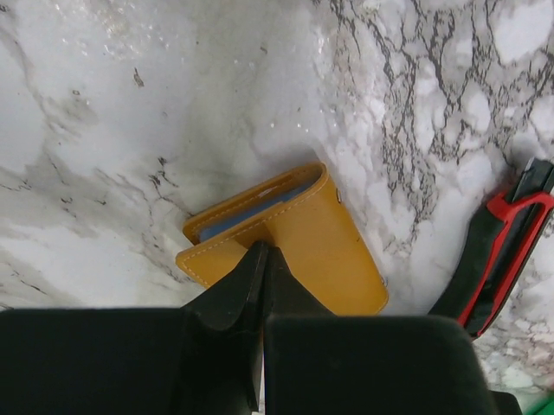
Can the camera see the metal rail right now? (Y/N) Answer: N
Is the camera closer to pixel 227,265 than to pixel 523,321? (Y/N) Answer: Y
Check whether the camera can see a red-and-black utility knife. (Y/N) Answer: Y
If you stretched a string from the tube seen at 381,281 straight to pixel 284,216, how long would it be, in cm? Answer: No tube in this image
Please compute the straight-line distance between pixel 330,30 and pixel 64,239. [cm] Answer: Around 14.6 centimetres
